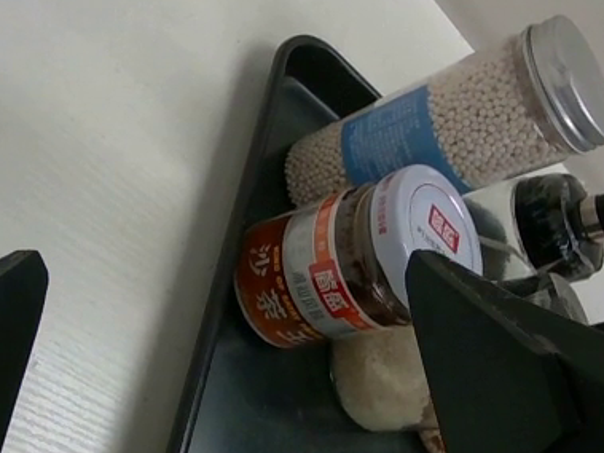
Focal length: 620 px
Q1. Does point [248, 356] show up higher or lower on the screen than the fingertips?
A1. In the image, point [248, 356] appears lower than the fingertips.

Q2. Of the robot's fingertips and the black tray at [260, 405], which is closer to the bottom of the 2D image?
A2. The black tray at [260, 405] is nearer the bottom of the 2D image than the robot's fingertips.

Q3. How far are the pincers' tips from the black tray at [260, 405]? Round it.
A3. 15 cm away.

